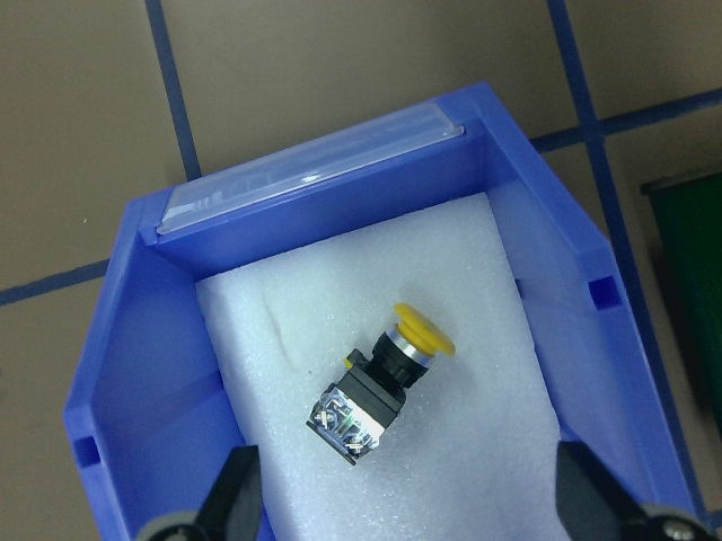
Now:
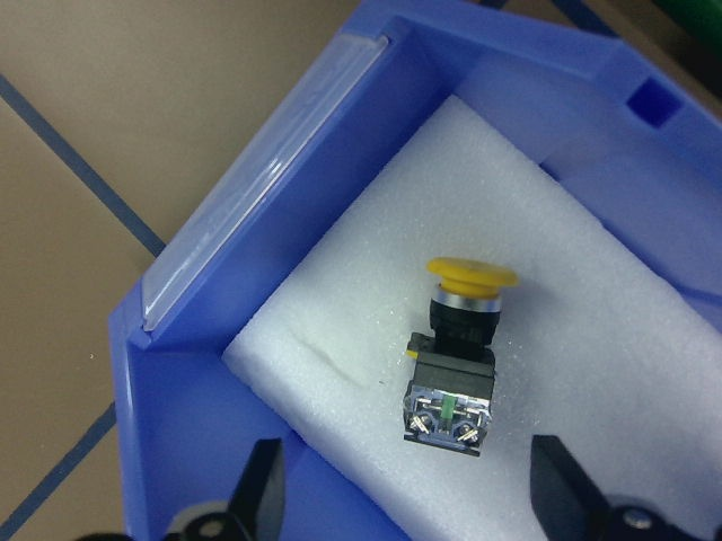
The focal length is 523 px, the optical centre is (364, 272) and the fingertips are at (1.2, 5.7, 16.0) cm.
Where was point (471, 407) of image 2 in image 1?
[369, 426]
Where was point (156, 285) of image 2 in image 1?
[181, 201]
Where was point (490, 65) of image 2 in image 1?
[519, 192]
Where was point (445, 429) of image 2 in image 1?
[339, 433]
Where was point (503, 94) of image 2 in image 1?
[519, 216]
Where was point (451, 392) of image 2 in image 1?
[360, 408]
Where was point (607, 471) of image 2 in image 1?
[440, 527]
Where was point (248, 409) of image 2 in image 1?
[195, 335]
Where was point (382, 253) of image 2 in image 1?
[367, 276]
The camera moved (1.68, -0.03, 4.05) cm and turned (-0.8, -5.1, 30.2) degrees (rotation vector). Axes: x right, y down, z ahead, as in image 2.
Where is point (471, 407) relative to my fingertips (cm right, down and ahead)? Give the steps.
Same point in image 1: (369, 426)
Lens distortion: small
Corrected for the turn = (369, 426) rotated by (0.8, 5.1, -30.2) degrees = (489, 385)
Disparity in y = 385 - 407 = -22 px
Pixels from centre = 385 - 272 = 113 px
Depth = (focal length · move down - pixels from centre · move ahead) / disparity = (523 · (-0.03) - 113 · 4.05) / (-22) = (-15.69 - 457.65) / (-22) = -473.34 / (-22) = 21.5 cm
Right of the camera = (x - centre x) · depth / focal length = (471 - 364) · 21.5 / 523 = 4.4 cm
Down from the camera = (y - centre y) · depth / focal length = (407 - 272) · 21.5 / 523 = 5.5 cm
Offset = (right, down, depth) - fingertips = (4.4, 5.5, 21.5) - (1.2, 5.7, 16.0) = (3.2, -0.2, 5.5) cm
If I closed now, would that point be between the fingertips? no
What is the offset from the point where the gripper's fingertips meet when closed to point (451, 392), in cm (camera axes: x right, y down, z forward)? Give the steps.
Same point in image 1: (360, 408)
Lens distortion: small
Corrected for the turn = (360, 408) rotated by (0.8, 5.1, -30.2) degrees = (472, 373)
Disparity in x = 472 - 451 = 21 px
Pixels from centre = 472 - 364 = 108 px
Depth = (focal length · move right - pixels from centre · move ahead) / disparity = (523 · 1.68 - 108 · 4.05) / 21 = (878.64 - 437.4) / 21 = 441.24 / 21 = 21.0 cm
Right of the camera = (x - centre x) · depth / focal length = (451 - 364) · 21.0 / 523 = 3.5 cm
Down from the camera = (y - centre y) · depth / focal length = (392 - 272) · 21.0 / 523 = 4.8 cm
Offset = (right, down, depth) - fingertips = (3.5, 4.8, 21.0) - (1.2, 5.7, 16.0) = (2.3, -0.9, 5.0) cm
If I closed now, would that point be between the fingertips? no
